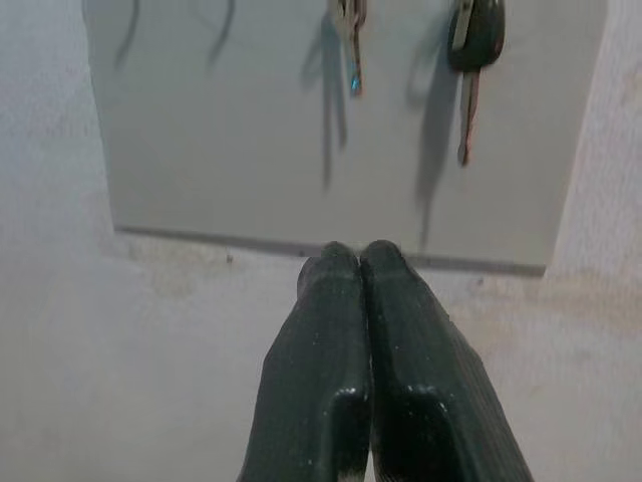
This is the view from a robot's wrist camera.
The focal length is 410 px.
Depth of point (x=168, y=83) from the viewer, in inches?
9.8 inches
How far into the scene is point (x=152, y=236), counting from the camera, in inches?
11.5 inches
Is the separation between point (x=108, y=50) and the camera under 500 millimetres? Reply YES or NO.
YES
